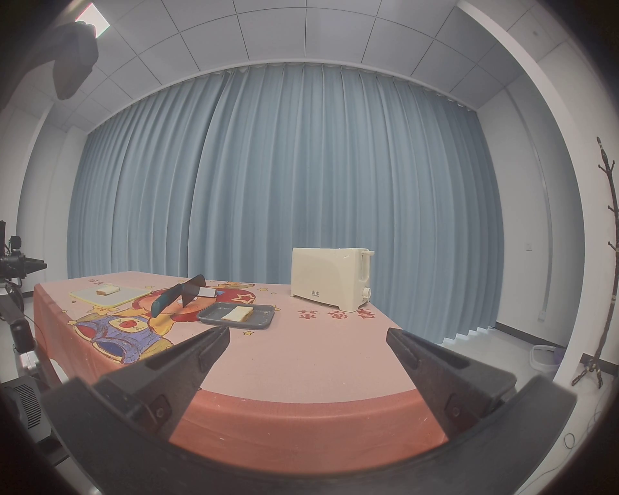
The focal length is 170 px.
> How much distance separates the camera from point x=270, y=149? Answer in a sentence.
The picture puts point x=270, y=149 at a depth of 1.21 metres.
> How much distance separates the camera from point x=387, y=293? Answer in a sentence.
The picture puts point x=387, y=293 at a depth of 1.25 metres.
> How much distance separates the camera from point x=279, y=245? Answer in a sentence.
The picture puts point x=279, y=245 at a depth of 1.21 metres.
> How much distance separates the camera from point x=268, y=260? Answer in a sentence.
The picture puts point x=268, y=260 at a depth of 1.20 metres.
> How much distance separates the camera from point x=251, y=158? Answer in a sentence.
The picture puts point x=251, y=158 at a depth of 1.21 metres.
